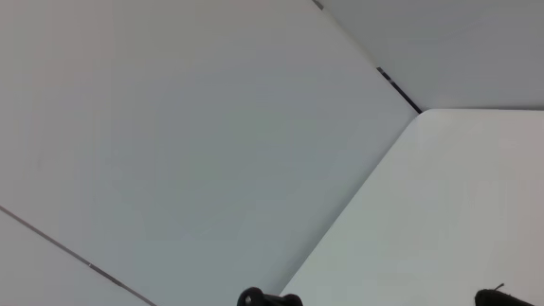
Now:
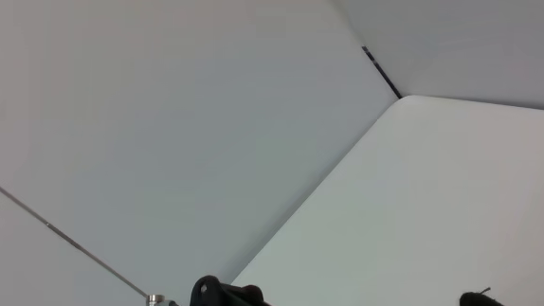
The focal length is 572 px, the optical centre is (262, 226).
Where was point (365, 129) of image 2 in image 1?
[388, 146]
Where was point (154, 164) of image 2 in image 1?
[185, 199]
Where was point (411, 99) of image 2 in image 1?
[431, 113]
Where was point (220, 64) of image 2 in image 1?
[240, 98]
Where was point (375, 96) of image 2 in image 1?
[395, 113]
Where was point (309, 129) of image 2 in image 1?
[332, 151]
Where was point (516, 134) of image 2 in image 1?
[536, 136]
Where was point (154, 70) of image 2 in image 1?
[178, 110]
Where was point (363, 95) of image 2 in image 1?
[382, 113]
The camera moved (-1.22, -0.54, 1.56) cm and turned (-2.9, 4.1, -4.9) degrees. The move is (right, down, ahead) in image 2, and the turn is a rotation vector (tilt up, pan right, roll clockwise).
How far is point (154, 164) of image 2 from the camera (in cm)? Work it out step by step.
In image 1: (185, 199)
Lens distortion: small
Without the rotation = (185, 199) rotated by (2.9, -4.1, 4.9) degrees = (146, 161)
Parallax in x = 146 − 154 = -8 px, too small to triangulate
Depth ≈ 66.0 cm
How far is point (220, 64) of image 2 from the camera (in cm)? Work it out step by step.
In image 1: (240, 98)
Lens distortion: small
Without the rotation = (240, 98) rotated by (2.9, -4.1, 4.9) degrees = (211, 63)
Parallax in x = 211 − 220 = -9 px, too small to triangulate
Depth ≈ 65.7 cm
